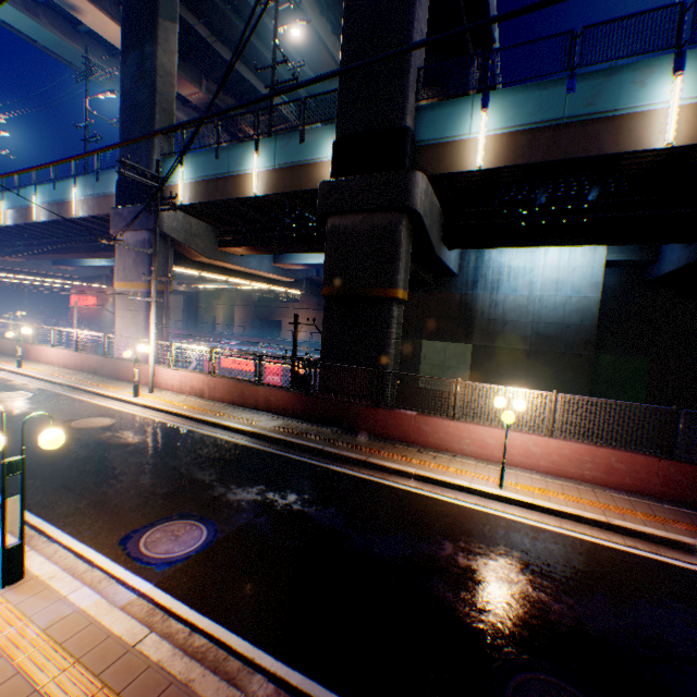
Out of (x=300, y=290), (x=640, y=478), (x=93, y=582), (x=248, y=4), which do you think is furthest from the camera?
(x=300, y=290)

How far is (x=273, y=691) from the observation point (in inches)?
145

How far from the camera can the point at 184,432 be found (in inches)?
445

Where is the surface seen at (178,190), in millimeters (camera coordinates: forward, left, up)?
(18641, 9116, 8476)

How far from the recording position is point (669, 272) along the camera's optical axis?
617 inches

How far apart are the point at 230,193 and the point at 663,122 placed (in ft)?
53.9

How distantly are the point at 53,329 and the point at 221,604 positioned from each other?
72.8 ft

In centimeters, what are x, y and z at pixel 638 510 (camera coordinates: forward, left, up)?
(783, -652, -363)

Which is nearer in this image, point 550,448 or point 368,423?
point 550,448

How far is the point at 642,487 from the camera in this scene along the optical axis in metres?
8.55

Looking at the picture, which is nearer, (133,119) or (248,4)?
(133,119)

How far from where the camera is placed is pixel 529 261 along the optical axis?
19.3 m

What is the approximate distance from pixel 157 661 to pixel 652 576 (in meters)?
7.58

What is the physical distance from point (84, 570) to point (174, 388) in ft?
37.6

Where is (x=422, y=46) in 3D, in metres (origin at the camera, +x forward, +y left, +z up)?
(2.14, -0.45, 1.86)

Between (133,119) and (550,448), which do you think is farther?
(133,119)

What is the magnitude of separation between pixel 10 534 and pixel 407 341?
19.6 m

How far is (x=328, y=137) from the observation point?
14562 millimetres

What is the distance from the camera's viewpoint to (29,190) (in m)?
25.3

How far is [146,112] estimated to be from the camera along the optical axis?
18484 millimetres

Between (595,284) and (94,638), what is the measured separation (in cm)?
2203

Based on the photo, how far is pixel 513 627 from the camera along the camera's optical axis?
4.70 meters

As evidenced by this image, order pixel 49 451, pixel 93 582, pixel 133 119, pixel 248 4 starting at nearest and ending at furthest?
1. pixel 93 582
2. pixel 49 451
3. pixel 133 119
4. pixel 248 4
